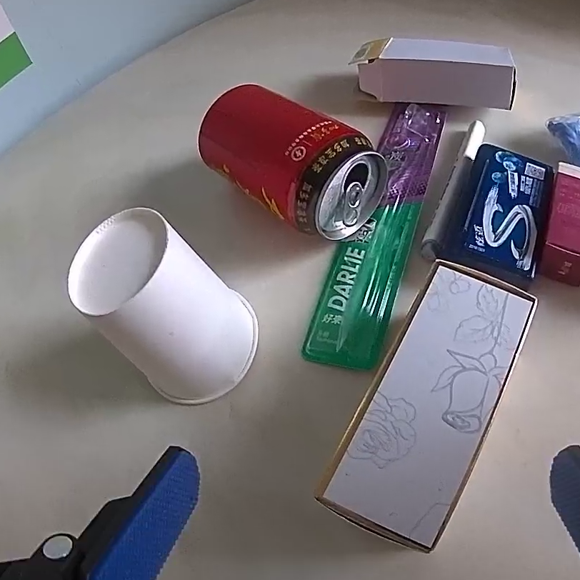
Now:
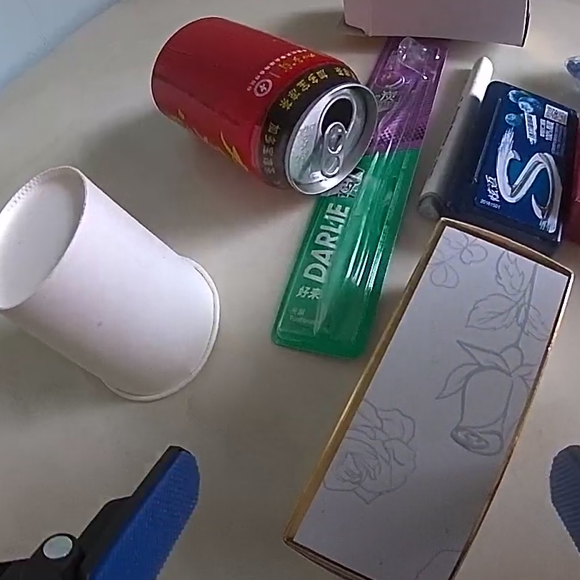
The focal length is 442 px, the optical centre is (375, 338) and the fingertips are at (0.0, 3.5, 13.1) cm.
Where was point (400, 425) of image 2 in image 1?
[404, 410]
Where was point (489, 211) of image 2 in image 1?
[476, 254]
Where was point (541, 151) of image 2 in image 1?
[520, 203]
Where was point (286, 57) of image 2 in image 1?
[315, 128]
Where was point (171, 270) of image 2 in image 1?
[222, 296]
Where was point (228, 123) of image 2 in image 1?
[268, 180]
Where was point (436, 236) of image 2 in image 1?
[431, 273]
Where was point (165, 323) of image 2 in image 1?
[217, 338]
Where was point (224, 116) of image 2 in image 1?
[265, 174]
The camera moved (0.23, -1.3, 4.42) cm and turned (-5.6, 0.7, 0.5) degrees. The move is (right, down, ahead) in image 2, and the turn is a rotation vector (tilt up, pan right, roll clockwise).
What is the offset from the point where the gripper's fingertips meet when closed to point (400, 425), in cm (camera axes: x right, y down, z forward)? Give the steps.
In image 1: (404, 410)
Lens distortion: small
With the camera's turn undone = (404, 410) rotated by (5.6, -0.7, -0.5) degrees = (399, 366)
Parallax in y = 366 - 425 = -59 px
Pixels from centre = 366 - 338 = 28 px
Depth = (focal length * move down - pixels from centre * move ahead) / parallax = (442 * (-1.3) - 28 * 4.42) / (-59) = (-574.6 - 123.76) / (-59) = -698.36 / (-59) = 11.8 cm
Right of the camera = (x - centre x) * depth / focal length = (400 - 375) * 11.8 / 442 = 0.7 cm
Down from the camera = (y - centre y) * depth / focal length = (425 - 338) * 11.8 / 442 = 2.3 cm
Offset = (right, down, depth) - fingertips = (0.7, 2.3, 11.8) - (0.0, 3.5, 13.1) = (0.7, -1.2, -1.3) cm
Would the fingertips close on that exact spot? maybe
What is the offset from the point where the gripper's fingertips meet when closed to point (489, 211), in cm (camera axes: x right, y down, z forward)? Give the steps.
In image 1: (476, 254)
Lens distortion: too large to triangulate
Depth ~ 16.9 cm
Right of the camera ~ 4.6 cm
Down from the camera ~ -5.1 cm
Offset = (right, down, depth) - fingertips = (4.6, -5.1, 16.9) - (0.0, 3.5, 13.1) = (4.6, -8.6, 3.8) cm
Would the fingertips close on that exact spot? no
